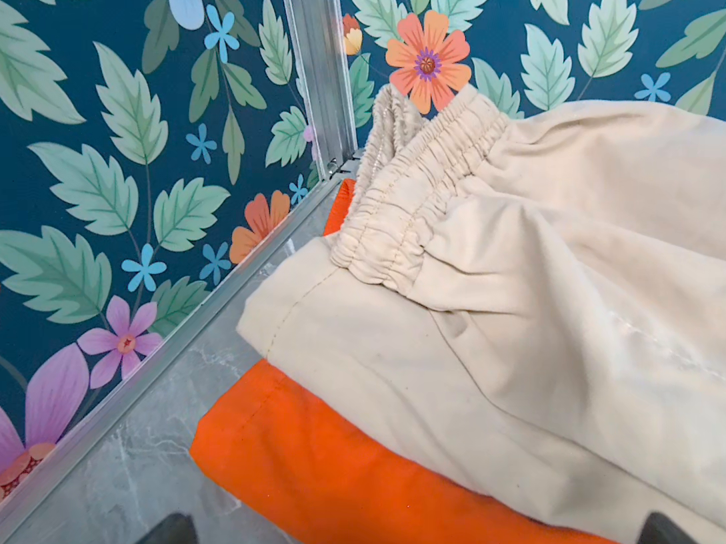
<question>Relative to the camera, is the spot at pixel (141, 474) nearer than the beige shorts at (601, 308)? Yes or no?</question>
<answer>no</answer>
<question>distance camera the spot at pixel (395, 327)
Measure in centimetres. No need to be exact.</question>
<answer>20 cm</answer>
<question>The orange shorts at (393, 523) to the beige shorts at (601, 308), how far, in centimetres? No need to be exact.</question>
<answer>11 cm</answer>
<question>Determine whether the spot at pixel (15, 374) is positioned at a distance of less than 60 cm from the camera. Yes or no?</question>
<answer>yes</answer>
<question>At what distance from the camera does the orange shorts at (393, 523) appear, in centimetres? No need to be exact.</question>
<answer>17 cm</answer>
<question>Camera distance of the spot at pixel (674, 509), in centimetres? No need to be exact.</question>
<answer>12 cm</answer>
